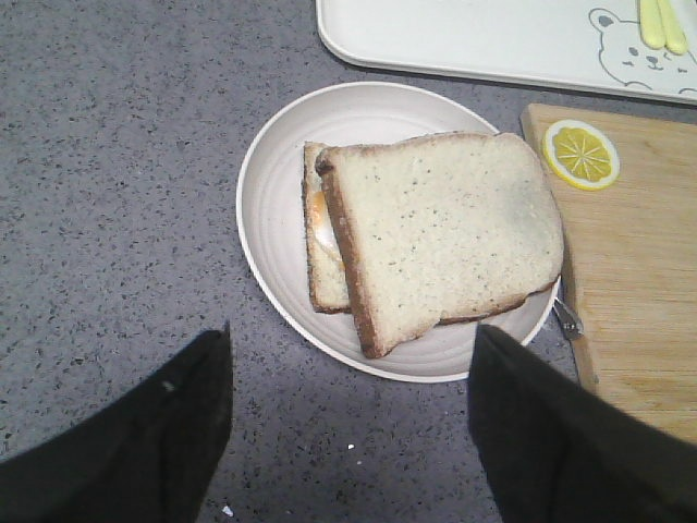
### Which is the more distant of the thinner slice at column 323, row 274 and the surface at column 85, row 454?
The thinner slice at column 323, row 274

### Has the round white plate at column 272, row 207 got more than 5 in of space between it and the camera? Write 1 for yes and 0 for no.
1

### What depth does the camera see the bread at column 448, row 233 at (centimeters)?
Around 29.7 cm

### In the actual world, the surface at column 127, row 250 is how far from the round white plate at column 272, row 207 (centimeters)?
Around 8.4 cm

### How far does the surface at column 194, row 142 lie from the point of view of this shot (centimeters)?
Around 33.6 cm

